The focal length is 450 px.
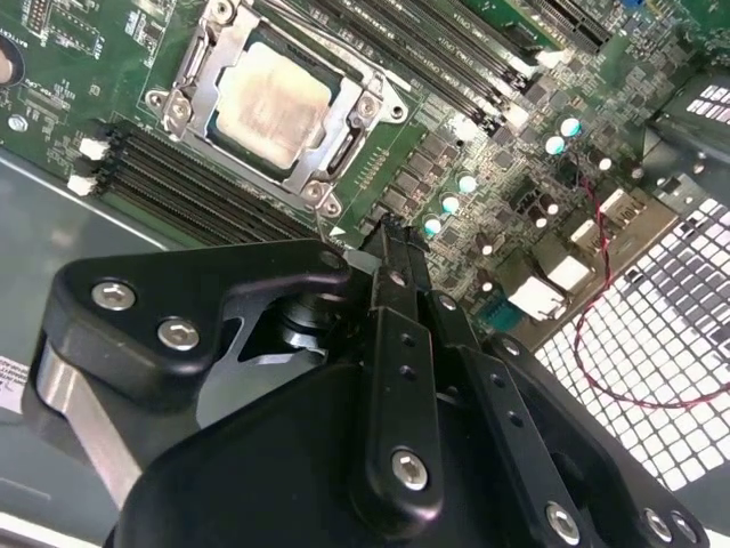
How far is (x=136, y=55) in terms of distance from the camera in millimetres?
194

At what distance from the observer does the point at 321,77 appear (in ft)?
0.63

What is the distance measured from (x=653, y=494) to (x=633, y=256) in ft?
0.45

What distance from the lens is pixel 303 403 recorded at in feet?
0.24

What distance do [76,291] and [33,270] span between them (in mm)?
145

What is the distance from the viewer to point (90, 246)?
207 millimetres

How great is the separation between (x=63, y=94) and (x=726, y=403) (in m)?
0.28

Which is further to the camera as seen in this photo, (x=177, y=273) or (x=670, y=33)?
(x=670, y=33)

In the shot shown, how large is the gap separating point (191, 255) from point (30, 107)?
18.5cm

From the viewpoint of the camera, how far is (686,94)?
0.19 meters

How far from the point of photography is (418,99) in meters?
0.20

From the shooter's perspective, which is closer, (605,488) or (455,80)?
(605,488)

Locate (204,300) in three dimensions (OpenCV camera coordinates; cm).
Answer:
(-2.8, 0.5, 7.9)

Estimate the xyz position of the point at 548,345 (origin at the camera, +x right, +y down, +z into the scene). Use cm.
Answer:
(8.8, 3.5, 21.5)

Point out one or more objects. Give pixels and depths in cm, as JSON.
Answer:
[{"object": "cpu cover", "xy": [367, 109], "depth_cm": 19.7}]

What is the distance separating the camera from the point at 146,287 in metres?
0.07

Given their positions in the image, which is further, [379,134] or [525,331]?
[525,331]

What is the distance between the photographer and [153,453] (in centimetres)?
6.3
